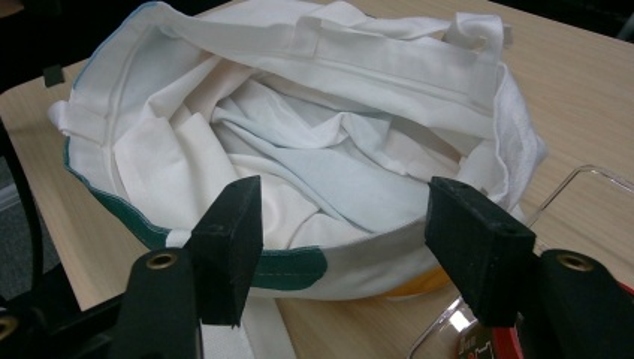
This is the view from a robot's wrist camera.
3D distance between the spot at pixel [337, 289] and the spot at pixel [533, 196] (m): 0.198
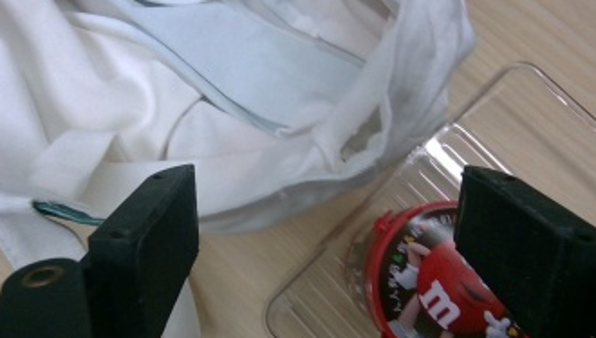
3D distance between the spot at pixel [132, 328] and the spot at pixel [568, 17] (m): 0.309
